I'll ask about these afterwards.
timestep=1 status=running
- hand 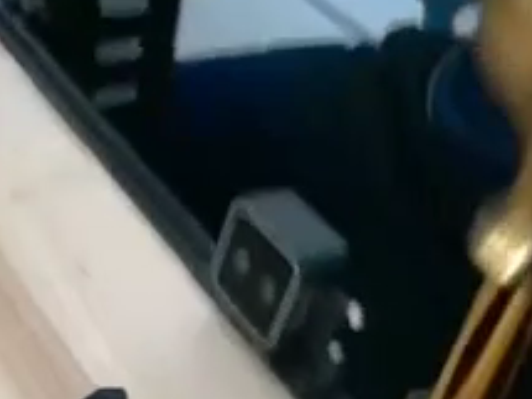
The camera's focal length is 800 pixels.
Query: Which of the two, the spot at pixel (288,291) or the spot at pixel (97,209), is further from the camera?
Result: The spot at pixel (97,209).
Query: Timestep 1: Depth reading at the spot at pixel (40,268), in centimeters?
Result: 33.9 cm.
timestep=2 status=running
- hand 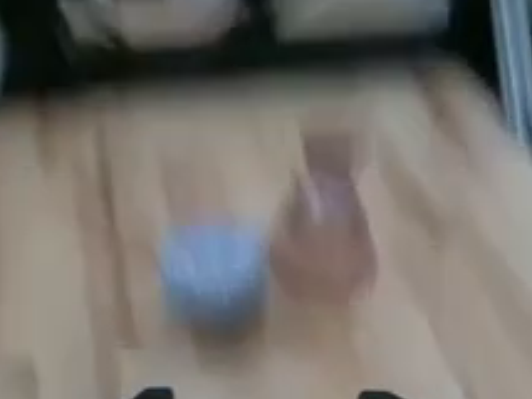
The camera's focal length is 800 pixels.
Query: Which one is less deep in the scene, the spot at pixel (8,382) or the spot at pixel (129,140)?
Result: The spot at pixel (8,382).
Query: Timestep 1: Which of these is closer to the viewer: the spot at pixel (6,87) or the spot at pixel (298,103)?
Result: The spot at pixel (6,87).
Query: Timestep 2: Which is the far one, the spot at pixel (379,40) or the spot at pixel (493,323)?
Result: The spot at pixel (379,40).
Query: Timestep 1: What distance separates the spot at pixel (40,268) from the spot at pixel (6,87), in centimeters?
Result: 14.8 cm.
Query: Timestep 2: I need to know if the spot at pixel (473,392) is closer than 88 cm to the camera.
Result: Yes.
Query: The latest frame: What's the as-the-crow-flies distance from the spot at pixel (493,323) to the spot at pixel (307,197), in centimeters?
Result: 13.2 cm.
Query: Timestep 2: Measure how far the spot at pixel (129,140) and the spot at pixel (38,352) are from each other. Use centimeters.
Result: 22.6 cm.
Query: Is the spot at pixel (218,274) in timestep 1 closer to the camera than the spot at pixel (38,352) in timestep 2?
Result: Yes.
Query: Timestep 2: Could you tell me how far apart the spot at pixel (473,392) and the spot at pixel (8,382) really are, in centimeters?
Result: 25.3 cm.
